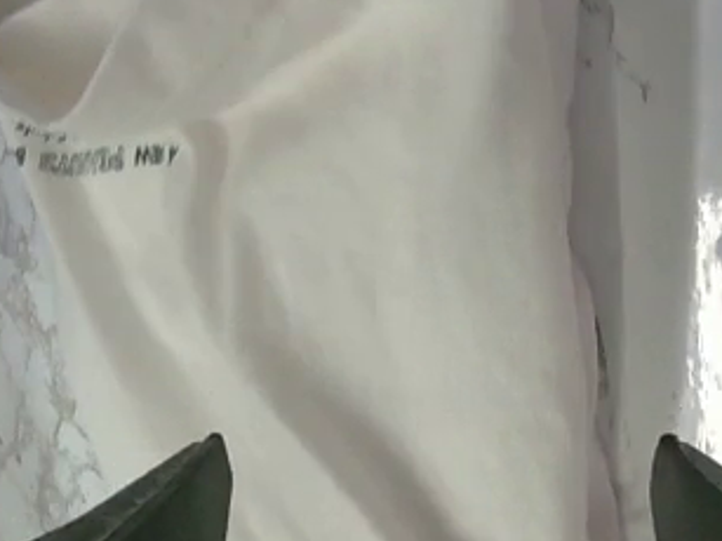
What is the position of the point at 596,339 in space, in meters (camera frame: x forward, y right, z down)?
(0.219, 0.057, 0.017)

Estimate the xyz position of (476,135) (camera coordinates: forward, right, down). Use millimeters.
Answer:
(195, 24, -28)

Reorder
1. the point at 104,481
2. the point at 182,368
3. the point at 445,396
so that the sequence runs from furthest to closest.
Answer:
the point at 104,481 → the point at 182,368 → the point at 445,396

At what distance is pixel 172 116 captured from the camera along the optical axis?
245mm

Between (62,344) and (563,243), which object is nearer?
(563,243)

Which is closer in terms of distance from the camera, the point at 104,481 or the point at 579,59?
the point at 579,59

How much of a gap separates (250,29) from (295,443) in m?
0.104

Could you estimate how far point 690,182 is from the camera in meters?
0.204

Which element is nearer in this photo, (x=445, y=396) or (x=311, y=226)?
(x=445, y=396)

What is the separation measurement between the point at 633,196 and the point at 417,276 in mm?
55

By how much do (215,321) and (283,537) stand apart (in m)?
0.069

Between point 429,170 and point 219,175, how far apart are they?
0.256ft

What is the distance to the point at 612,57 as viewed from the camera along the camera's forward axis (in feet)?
0.696

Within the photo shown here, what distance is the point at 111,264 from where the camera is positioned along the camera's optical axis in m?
0.311

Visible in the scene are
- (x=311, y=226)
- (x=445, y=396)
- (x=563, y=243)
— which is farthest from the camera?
(x=311, y=226)

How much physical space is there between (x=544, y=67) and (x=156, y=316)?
0.540ft

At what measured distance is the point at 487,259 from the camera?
0.201 meters

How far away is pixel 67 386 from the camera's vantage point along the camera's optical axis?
0.408 m

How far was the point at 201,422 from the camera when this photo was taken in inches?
11.86

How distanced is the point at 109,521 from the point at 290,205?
13.9cm

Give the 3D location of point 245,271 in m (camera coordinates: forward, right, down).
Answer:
(0.256, -0.031, 0.001)

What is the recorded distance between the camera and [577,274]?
21.8cm

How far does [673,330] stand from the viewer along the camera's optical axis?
0.213m
